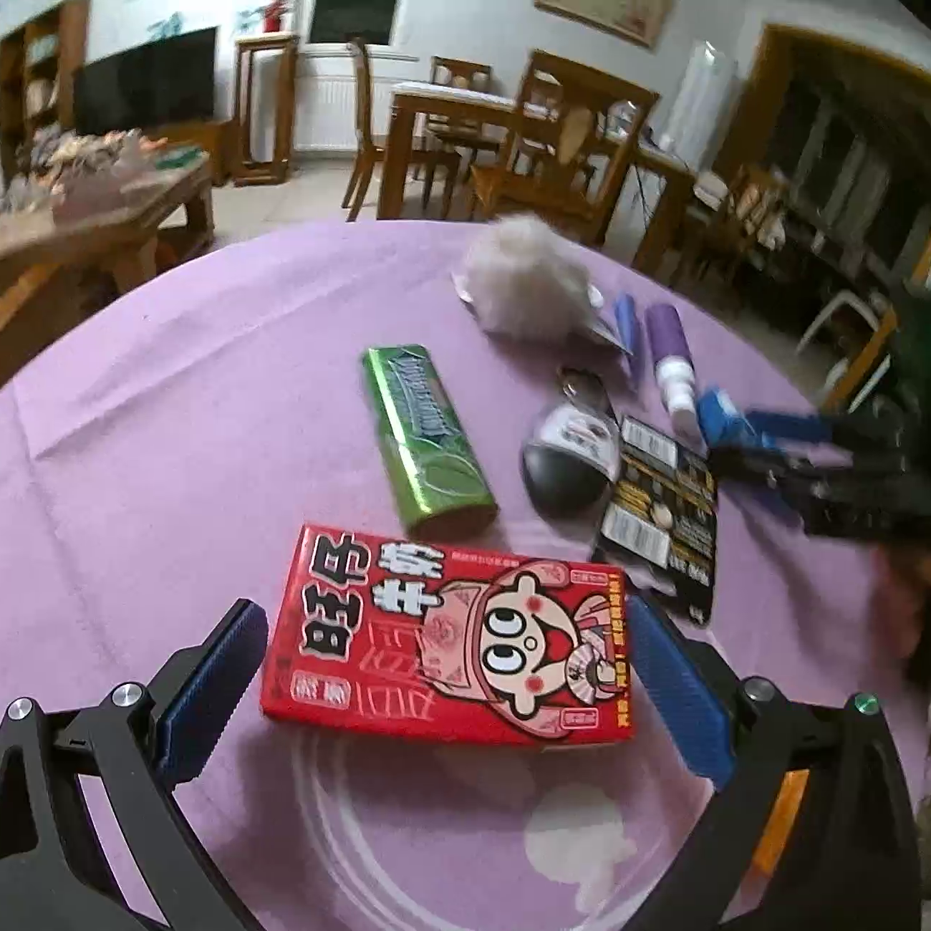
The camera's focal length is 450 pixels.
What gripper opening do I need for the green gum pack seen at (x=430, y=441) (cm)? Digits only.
3.2
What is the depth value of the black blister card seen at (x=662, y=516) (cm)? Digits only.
17.1
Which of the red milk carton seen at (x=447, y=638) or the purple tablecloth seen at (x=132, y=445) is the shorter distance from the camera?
red milk carton
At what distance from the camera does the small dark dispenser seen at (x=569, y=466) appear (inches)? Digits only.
6.7
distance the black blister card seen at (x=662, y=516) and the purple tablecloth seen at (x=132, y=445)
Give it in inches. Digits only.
8.7
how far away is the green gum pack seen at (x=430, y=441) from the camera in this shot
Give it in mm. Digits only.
160
